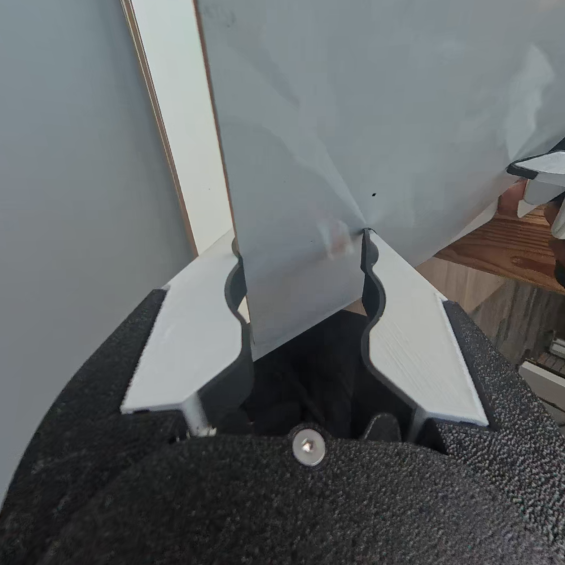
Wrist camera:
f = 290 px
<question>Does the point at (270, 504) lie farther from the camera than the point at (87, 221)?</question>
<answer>No</answer>
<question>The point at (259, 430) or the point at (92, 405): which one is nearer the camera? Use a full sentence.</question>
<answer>Between the point at (259, 430) and the point at (92, 405), the lens is nearest to the point at (92, 405).</answer>
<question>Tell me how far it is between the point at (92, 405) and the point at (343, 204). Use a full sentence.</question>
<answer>The segment joining the point at (92, 405) and the point at (343, 204) has a length of 10.4 centimetres.</answer>
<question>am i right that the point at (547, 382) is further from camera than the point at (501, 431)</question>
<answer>Yes</answer>
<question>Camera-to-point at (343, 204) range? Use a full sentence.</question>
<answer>In this image, the depth of the point at (343, 204) is roughly 12.0 centimetres.</answer>
